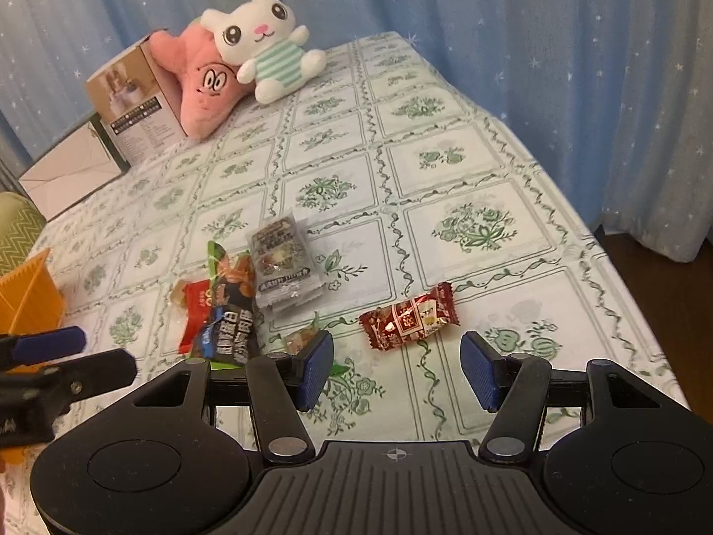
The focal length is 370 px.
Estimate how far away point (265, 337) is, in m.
0.226
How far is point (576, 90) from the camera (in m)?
0.677
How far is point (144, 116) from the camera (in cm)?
47.7
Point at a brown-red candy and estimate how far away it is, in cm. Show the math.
Pixel: (410, 316)
Edges: (367, 336), (453, 303)
Apparent size = √((453 - 367)² + (336 - 303)²) = 92 px
Real size ≈ 4.9 cm
Distance from the camera = focal length × real size / apparent size = 370 × 4.9 / 92 = 19.7 cm
